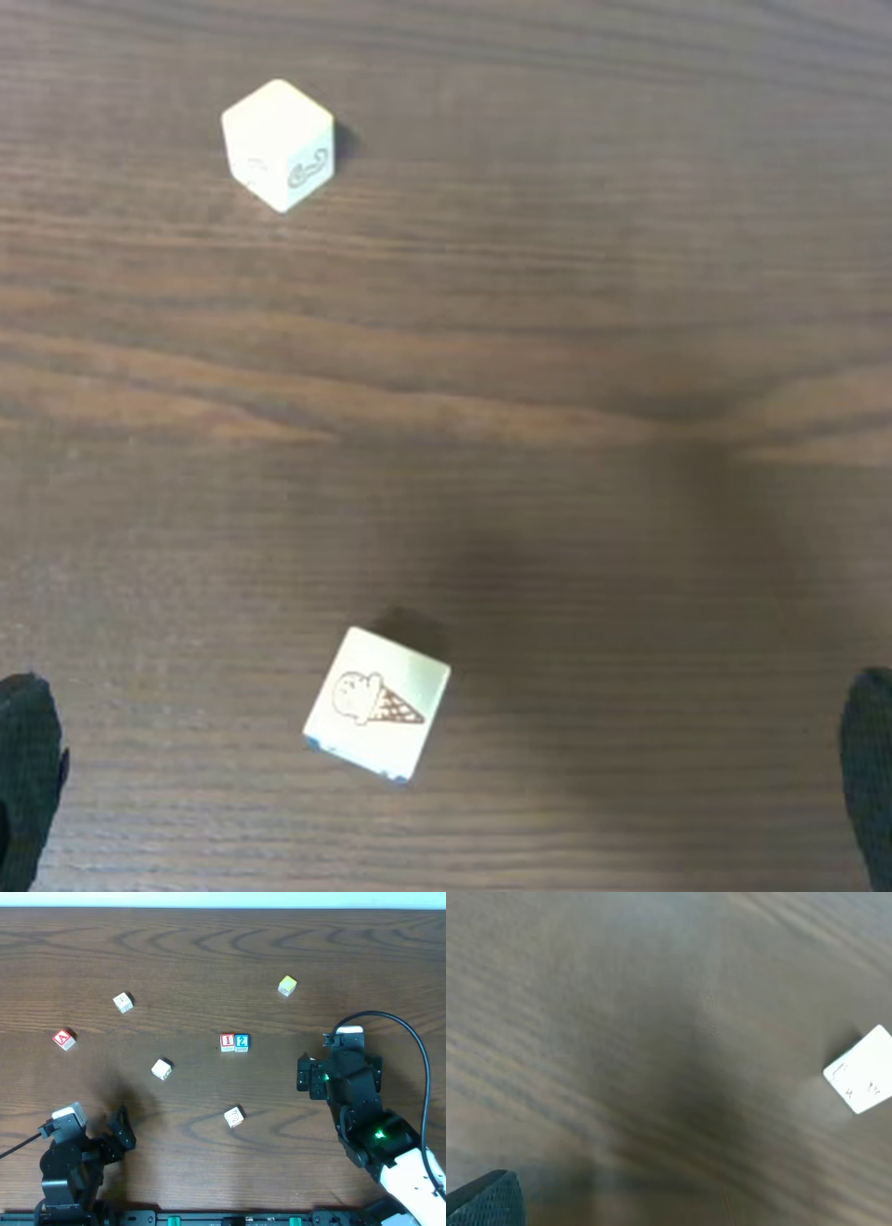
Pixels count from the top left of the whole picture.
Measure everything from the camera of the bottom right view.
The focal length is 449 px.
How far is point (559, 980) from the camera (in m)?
0.218
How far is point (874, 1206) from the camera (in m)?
0.226
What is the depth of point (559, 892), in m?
0.243
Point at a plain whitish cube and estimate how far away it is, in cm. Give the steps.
Pixel: (872, 1069)
Endpoints: (851, 1047), (890, 1095)
Span in the image = sqrt((890 - 851)^2 + (1095 - 1047)^2) = 62 px
Actual span ≈ 3.1 cm
Depth = focal length * actual span / span in the image = 449 * 3.1 / 62 = 22.5 cm
